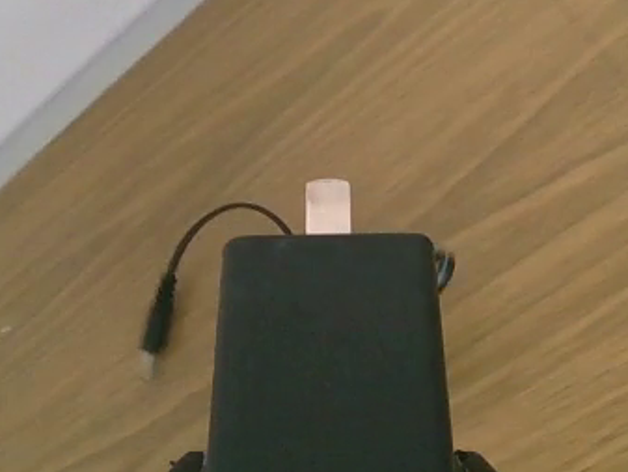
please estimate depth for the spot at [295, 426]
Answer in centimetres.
Looks like 7.6 cm.

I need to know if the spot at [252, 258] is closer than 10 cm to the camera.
yes

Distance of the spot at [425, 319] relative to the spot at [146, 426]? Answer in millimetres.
About 189 mm apart.

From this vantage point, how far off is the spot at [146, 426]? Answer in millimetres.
Maybe 247 mm.

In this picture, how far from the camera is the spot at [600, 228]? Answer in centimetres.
I'd say 18.7 cm.

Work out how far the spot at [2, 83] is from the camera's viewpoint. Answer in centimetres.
I'd estimate 30.1 cm.

